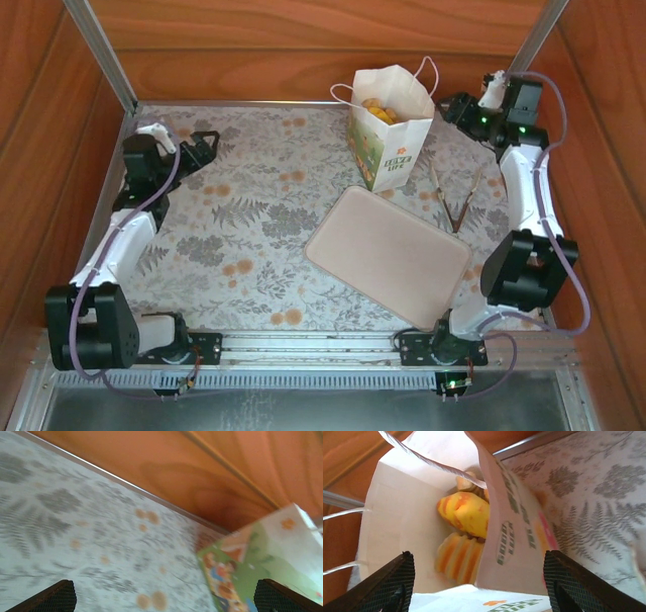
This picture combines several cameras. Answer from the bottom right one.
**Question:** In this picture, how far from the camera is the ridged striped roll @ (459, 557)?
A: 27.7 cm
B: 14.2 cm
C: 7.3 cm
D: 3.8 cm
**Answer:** A

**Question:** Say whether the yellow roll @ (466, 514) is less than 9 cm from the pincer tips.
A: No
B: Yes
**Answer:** A

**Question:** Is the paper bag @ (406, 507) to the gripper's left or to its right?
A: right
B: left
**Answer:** B

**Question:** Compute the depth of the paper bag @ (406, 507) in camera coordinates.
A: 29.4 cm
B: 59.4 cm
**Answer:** A

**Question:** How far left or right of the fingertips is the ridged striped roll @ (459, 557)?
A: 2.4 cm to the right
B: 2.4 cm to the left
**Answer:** B

